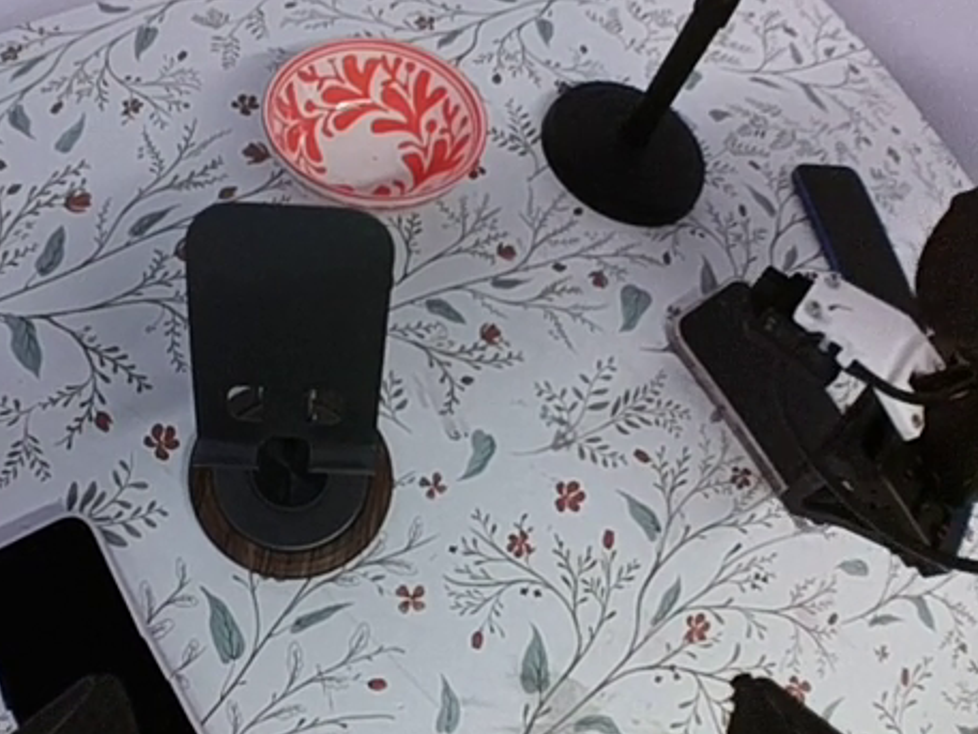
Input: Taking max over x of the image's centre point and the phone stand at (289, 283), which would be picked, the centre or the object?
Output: the centre
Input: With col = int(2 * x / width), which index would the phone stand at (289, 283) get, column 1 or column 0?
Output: column 0
